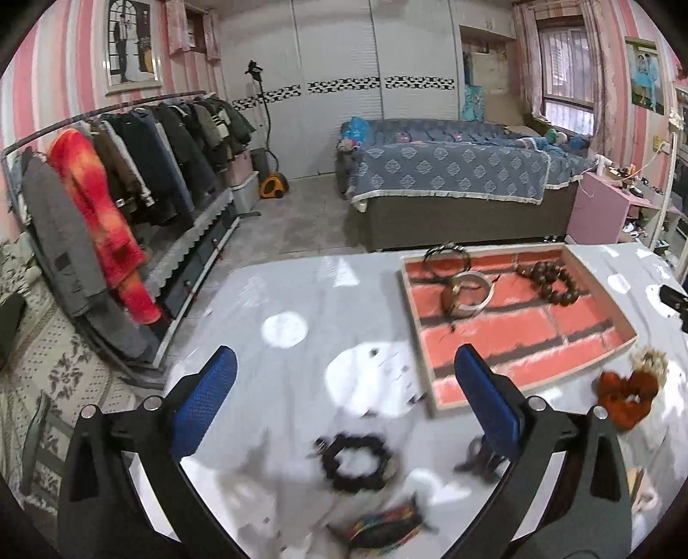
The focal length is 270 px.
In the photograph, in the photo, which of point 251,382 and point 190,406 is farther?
point 251,382

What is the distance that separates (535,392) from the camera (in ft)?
0.686

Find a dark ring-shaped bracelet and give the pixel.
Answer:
(445,254)

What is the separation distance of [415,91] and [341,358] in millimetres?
3459

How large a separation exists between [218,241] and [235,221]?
433mm

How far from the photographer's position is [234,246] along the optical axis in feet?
6.998

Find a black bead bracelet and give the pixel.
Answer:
(357, 462)

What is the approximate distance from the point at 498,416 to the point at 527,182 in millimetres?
1839

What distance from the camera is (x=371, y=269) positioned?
0.426 metres

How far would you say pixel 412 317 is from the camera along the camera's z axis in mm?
325

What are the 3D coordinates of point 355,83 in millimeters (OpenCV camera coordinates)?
(144, -2318, 2628)

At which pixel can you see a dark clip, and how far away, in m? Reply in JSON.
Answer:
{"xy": [480, 458], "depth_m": 0.181}

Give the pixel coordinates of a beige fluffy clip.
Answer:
[652, 359]

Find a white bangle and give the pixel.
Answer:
(471, 295)

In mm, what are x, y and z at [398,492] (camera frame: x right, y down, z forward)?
(48, 191, 170)

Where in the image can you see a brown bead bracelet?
(551, 282)

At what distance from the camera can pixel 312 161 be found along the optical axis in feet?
10.620

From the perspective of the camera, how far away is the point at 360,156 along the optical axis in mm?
1360

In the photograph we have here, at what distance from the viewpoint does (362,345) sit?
1.015 feet

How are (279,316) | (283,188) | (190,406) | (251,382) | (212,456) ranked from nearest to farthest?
(190,406), (212,456), (251,382), (279,316), (283,188)

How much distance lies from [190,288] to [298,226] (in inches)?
42.13

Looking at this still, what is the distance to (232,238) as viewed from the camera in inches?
89.07

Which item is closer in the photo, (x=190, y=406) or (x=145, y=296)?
(x=190, y=406)
